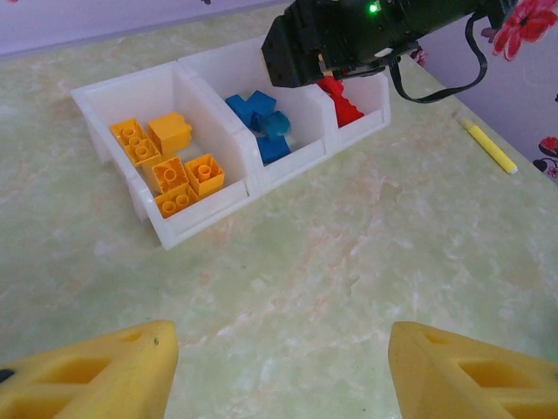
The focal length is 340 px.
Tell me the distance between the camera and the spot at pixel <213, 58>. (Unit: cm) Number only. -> 41.7
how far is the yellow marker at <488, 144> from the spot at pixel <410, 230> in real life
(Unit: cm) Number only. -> 24.4
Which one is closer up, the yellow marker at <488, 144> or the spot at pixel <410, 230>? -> spot at pixel <410, 230>
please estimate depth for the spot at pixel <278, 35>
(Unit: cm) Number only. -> 29.1
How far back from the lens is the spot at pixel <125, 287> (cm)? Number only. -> 33.3
